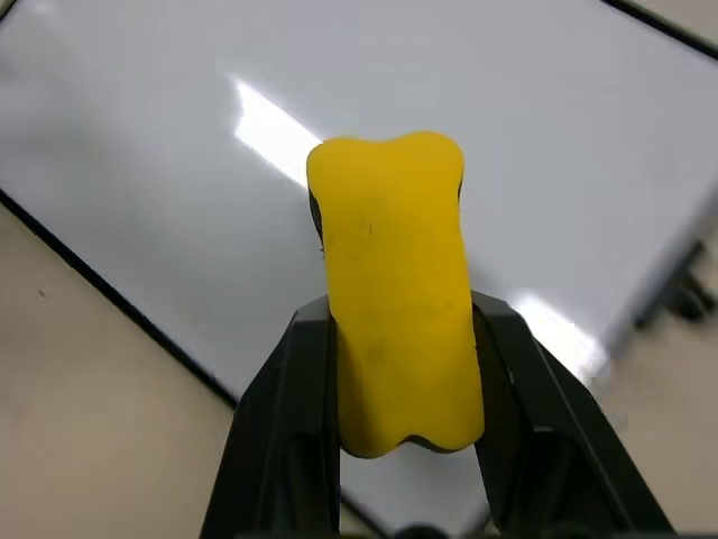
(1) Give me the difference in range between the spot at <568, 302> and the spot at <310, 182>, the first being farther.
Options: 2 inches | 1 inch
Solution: 2 inches
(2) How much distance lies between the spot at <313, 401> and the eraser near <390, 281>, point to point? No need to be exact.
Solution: 1 inch
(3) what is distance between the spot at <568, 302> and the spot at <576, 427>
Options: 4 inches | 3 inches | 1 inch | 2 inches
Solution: 4 inches
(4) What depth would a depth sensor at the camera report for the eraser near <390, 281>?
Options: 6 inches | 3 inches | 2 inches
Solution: 3 inches
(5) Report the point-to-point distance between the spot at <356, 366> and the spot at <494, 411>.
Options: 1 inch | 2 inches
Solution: 1 inch
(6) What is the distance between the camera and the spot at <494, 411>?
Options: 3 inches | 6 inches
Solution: 3 inches
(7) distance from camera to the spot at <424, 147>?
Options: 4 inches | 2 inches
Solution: 4 inches
